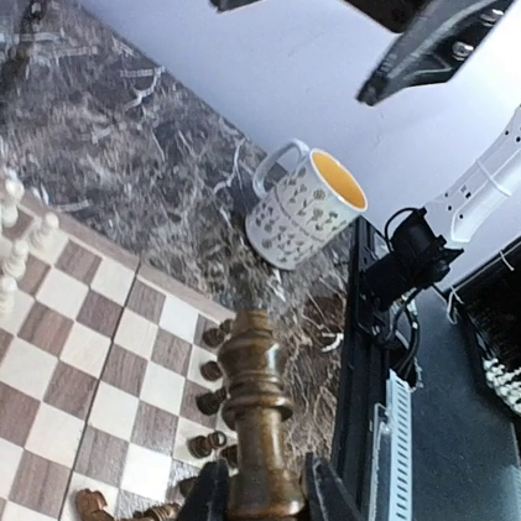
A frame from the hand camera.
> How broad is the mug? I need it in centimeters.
13.7
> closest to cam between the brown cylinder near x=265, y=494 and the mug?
brown cylinder
